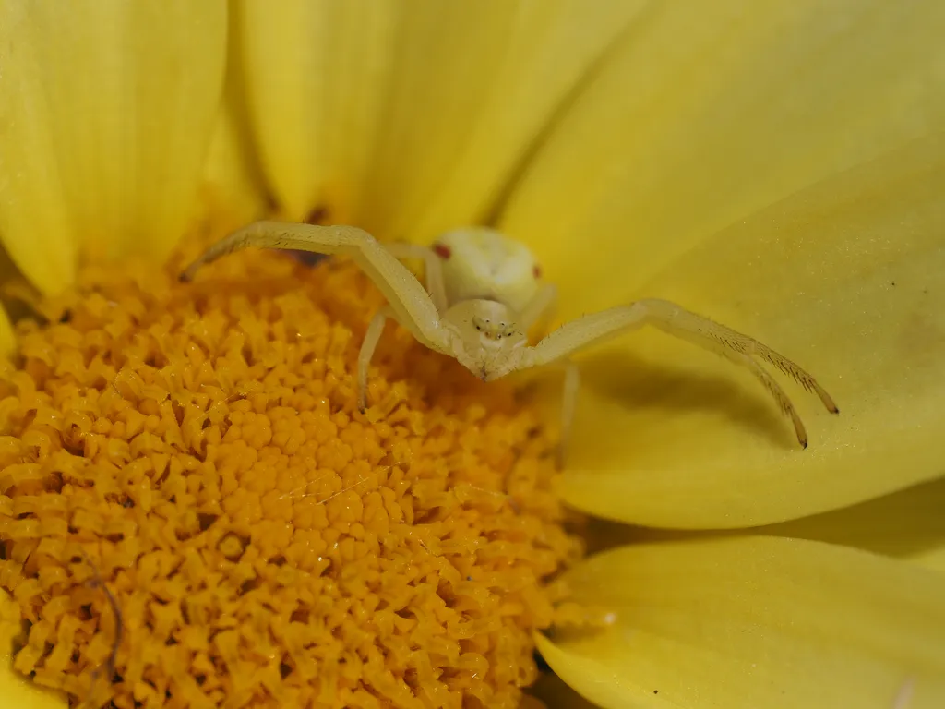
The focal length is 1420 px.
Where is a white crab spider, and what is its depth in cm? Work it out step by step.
Position in the image: (497, 306)
Opposite edges: (213, 245), (832, 401)
Size in the image = sqrt((832 - 213)^2 + (401 - 245)^2) = 638 px
True size ≈ 2.0 cm
Distance = focal length * true size / size in the image = 1420 * 2.0 / 638 = 4.5 cm
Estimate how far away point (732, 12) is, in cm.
4.5
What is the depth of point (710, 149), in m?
0.046
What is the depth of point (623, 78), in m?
0.046
